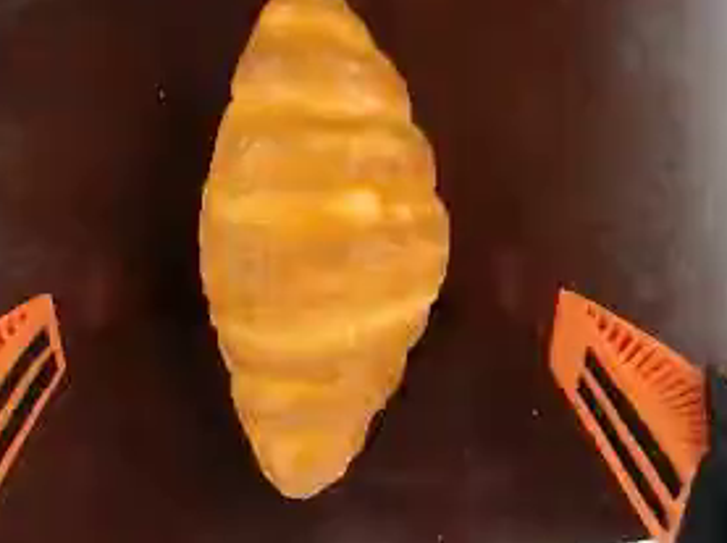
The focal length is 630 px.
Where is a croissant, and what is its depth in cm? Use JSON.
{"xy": [324, 224], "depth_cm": 15.0}
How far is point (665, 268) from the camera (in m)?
0.197
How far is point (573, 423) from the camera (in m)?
0.202
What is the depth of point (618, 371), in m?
0.145
